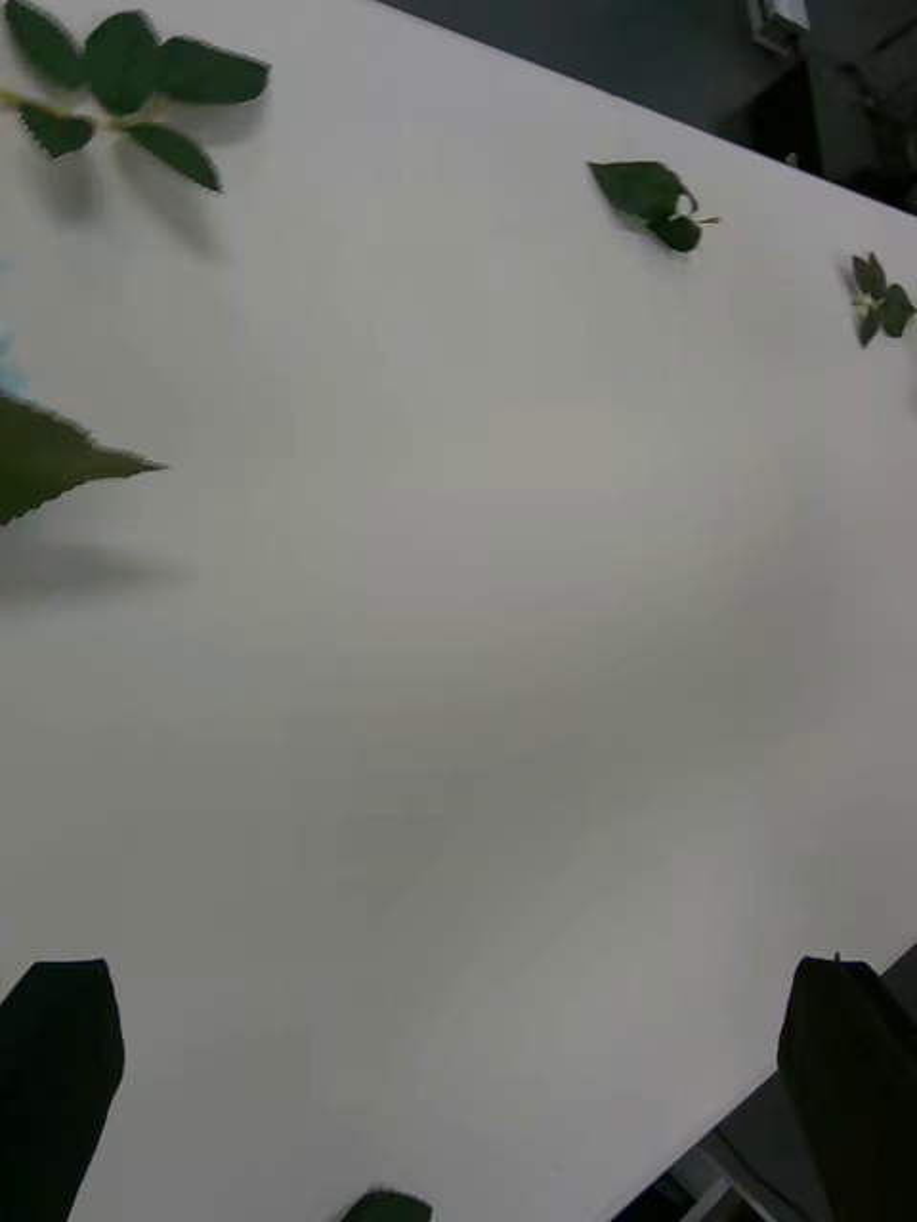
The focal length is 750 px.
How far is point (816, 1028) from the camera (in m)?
0.097
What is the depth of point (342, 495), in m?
0.387
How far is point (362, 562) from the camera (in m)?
0.388
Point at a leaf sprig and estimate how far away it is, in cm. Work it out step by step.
Location: (874, 302)
Edge pixels: (880, 265), (888, 335)
Size in pixels = sqrt((888 - 880)^2 + (335 - 265)^2) = 70 px
Real size ≈ 7.8 cm
Depth = focal length * real size / size in pixels = 750 * 7.8 / 70 = 83.6 cm
